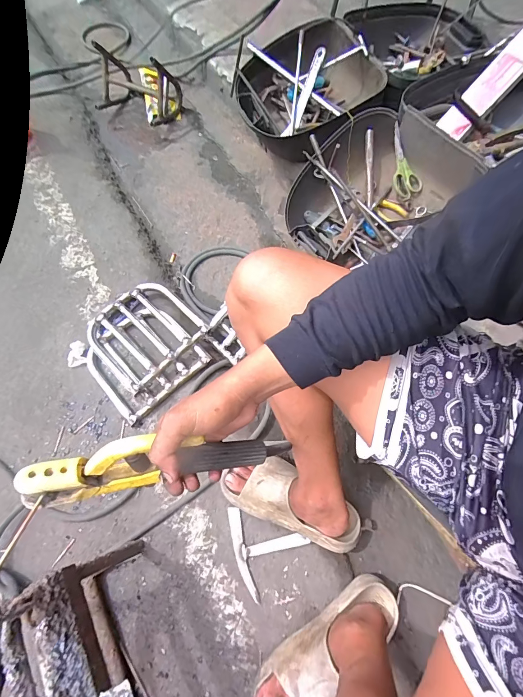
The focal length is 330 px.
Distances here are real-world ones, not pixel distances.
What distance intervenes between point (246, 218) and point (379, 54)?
70.1cm

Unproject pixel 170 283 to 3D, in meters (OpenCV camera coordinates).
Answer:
(-0.266, -0.189, 0.965)

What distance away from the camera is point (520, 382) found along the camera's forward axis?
36.6 cm

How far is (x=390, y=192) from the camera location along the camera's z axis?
0.867m

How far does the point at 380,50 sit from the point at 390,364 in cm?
123.6

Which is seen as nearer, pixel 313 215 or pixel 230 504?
pixel 230 504

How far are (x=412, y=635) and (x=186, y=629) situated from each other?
44.7 centimetres

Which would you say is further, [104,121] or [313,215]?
[104,121]

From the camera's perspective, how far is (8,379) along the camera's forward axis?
2.717 feet

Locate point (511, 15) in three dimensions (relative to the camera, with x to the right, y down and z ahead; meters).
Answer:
(0.918, -1.226, 1.216)

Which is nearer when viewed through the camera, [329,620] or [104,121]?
[329,620]

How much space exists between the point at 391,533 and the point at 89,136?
1.599 meters

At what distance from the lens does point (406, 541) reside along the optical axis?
2.354 ft

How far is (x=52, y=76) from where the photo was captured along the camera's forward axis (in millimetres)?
1366

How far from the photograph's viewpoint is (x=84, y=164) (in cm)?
113.8

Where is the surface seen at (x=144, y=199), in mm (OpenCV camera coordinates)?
(-407, -517, 1145)

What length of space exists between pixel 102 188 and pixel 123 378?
27.89 inches

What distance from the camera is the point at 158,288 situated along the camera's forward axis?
88.4 centimetres

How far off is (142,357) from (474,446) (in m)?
0.684

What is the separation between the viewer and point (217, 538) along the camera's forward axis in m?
0.681

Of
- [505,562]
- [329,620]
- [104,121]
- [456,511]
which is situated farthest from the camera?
[104,121]

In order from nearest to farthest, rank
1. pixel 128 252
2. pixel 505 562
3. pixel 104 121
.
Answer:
pixel 505 562, pixel 128 252, pixel 104 121

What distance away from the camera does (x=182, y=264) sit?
3.399 ft
